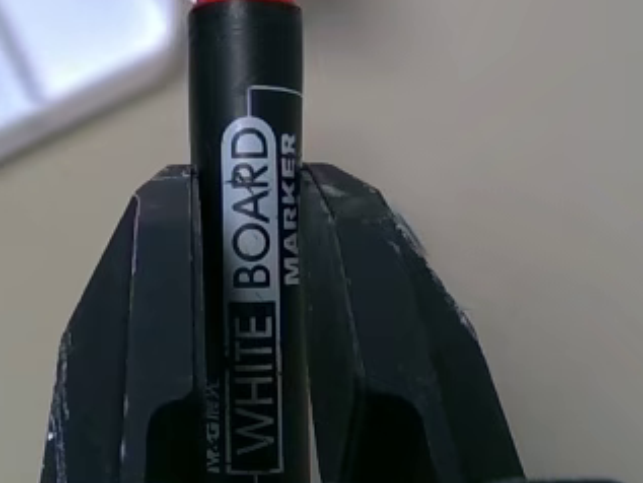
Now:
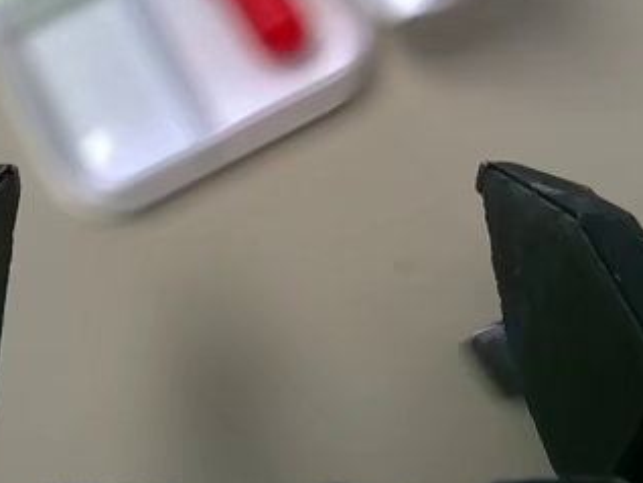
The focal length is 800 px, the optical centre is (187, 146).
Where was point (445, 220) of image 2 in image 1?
hidden
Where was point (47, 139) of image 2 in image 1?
out of view
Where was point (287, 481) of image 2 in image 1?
hidden
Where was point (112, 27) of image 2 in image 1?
out of view
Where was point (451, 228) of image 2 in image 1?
hidden
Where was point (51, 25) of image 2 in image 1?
out of view
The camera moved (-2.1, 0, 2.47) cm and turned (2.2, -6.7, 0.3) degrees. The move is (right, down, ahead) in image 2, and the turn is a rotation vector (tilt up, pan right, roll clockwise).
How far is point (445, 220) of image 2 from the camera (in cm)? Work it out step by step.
In image 1: hidden, so can't triangulate
Depth by eye ≈ 18.7 cm
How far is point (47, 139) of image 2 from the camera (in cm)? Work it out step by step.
In image 1: out of view, so can't triangulate
Depth by eye ≈ 20.1 cm
